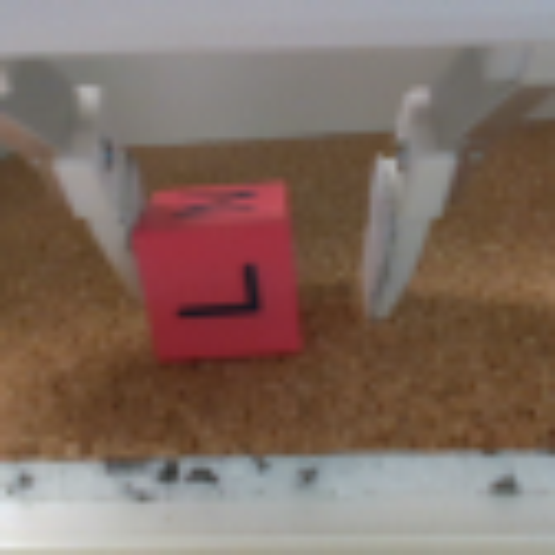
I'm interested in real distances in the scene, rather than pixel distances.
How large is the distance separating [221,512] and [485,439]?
0.053m

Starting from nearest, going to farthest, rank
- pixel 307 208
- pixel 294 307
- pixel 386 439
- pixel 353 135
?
pixel 386 439 → pixel 294 307 → pixel 307 208 → pixel 353 135

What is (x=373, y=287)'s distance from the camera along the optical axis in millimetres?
179

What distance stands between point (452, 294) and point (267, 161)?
18.7 cm

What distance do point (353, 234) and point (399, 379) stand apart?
100 millimetres

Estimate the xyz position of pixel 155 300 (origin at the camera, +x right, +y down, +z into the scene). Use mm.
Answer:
(-30, 5, 161)

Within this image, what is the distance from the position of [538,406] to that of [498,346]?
0.082 ft

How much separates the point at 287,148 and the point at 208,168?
0.171 ft

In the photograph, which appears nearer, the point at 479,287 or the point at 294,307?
the point at 294,307

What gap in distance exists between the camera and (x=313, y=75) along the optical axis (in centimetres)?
40.9

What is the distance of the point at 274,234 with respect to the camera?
153 millimetres

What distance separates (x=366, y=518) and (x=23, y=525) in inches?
2.67

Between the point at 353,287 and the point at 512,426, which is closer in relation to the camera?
the point at 512,426

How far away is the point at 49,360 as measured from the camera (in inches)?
6.89

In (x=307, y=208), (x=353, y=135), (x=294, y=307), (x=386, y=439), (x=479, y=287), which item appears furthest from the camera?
(x=353, y=135)

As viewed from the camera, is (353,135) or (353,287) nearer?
(353,287)

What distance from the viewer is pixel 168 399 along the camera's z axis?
15.3cm

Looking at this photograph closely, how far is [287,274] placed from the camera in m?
0.157

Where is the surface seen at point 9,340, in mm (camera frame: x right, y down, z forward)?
(-73, 17, 187)

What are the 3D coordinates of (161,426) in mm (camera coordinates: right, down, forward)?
(-25, 31, 144)

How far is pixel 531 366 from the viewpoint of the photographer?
153 mm

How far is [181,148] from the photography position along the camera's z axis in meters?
0.404

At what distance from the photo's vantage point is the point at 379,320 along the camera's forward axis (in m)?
0.180
